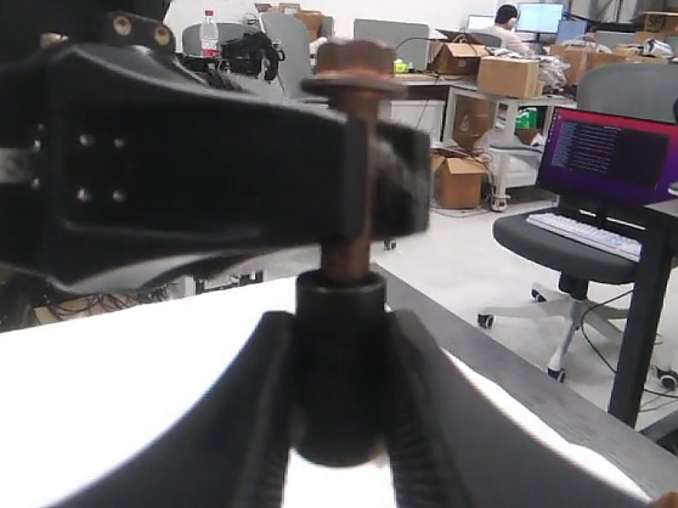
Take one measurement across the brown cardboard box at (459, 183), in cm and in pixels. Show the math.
True size ≈ 29.7 cm
Edges: (459, 158), (459, 208)
Apparent size = 208 - 158 = 50 px
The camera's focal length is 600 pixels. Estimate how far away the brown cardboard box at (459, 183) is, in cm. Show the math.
Depth = focal length × true size / apparent size = 600 × 29.7 / 50 = 356.4 cm
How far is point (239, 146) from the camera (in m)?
0.11
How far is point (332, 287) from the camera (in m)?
0.11
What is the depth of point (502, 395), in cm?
62.0
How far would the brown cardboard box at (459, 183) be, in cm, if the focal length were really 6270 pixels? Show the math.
Depth = focal length × true size / apparent size = 6270 × 29.7 / 50 = 3724.4 cm
